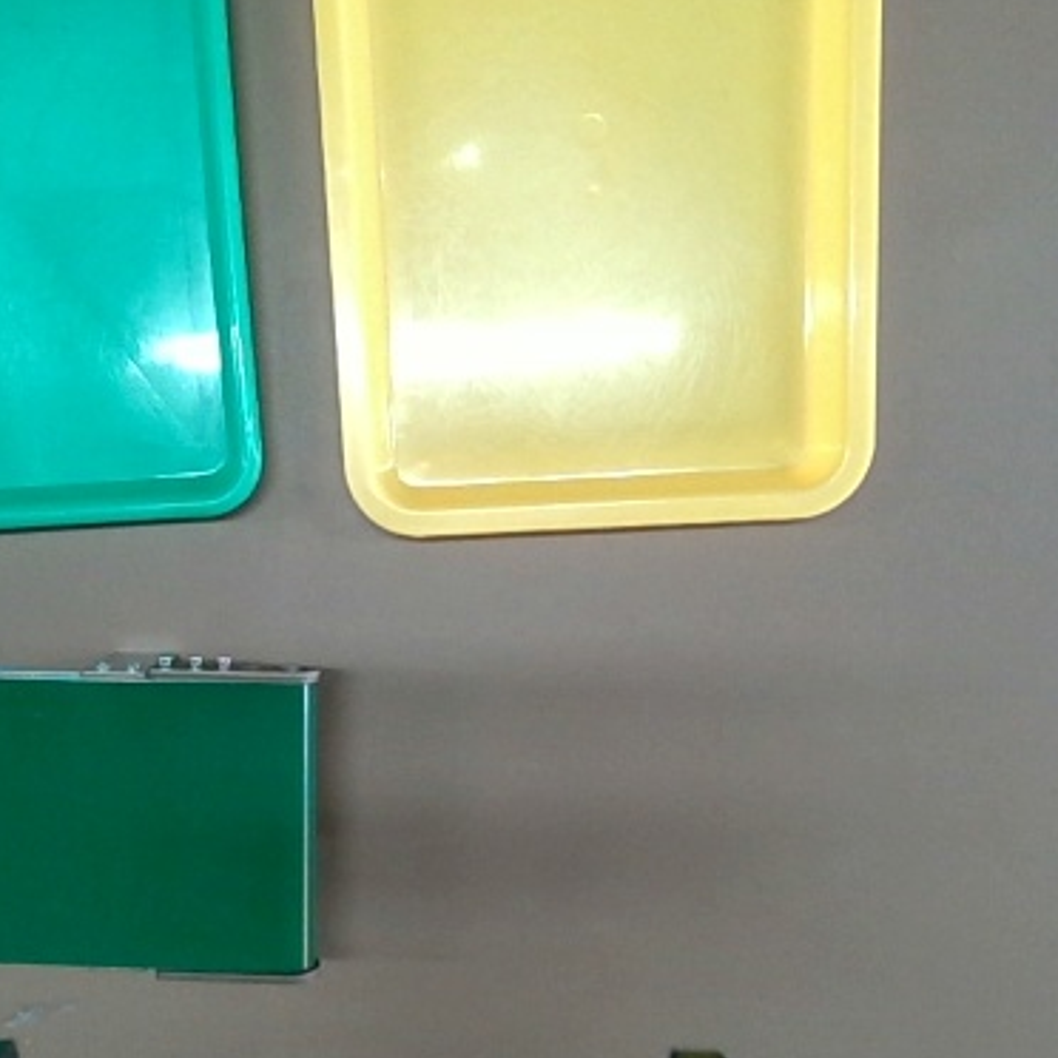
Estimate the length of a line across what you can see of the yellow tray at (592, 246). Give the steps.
Physical size ≈ 26.8 cm
Edges: (331, 263), (877, 263)
Size in pixels = 877 - 331 = 546 px
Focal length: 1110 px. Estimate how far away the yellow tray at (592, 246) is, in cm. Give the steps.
Depth = focal length · physical size / size in pixels = 1110 · 26.8 / 546 = 54.5 cm
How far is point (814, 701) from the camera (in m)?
0.591
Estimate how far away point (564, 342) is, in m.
0.564
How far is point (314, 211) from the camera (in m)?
0.556
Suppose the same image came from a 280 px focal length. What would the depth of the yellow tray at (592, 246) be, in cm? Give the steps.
Depth = focal length · physical size / size in pixels = 280 · 26.8 / 546 = 13.7 cm
